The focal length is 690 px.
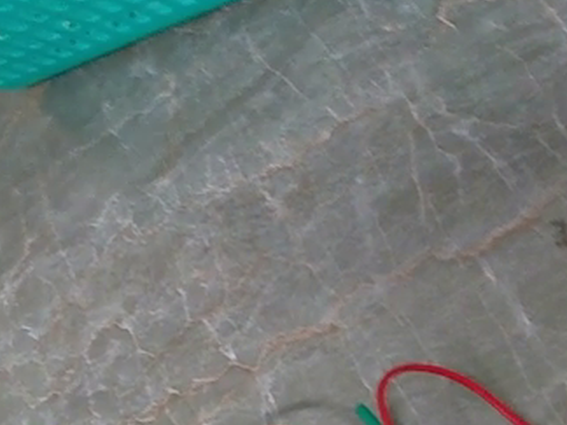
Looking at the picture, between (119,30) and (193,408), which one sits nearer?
(193,408)

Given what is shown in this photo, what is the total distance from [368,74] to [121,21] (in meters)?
0.10

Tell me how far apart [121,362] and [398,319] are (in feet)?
0.34

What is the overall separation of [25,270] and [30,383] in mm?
46

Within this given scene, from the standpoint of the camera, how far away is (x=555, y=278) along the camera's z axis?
6.23 inches

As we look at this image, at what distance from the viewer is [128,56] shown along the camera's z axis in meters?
0.28

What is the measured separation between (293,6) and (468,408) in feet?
0.47

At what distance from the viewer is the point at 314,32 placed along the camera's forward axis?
0.22 meters

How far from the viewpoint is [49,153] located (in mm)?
291

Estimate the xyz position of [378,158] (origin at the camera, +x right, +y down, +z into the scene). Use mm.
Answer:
(28, -16, 196)

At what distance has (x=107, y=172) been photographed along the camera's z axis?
26.6 cm

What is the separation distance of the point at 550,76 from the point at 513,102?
11 millimetres

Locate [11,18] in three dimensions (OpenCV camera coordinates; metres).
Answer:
(-0.090, -0.065, 0.233)

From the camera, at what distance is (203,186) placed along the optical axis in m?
0.23

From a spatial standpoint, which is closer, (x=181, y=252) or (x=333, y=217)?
(x=333, y=217)

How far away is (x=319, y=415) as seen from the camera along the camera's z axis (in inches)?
7.32

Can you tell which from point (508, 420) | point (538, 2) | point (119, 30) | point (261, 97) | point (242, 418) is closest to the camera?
point (508, 420)

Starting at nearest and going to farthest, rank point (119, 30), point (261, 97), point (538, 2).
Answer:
point (538, 2), point (261, 97), point (119, 30)

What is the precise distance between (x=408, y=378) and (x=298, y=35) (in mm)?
118

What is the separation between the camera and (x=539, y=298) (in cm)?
15.9

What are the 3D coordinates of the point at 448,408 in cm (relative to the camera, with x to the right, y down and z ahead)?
(4.1, 4.8, 16.5)

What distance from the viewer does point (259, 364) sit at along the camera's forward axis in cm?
20.2

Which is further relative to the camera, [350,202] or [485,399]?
[350,202]
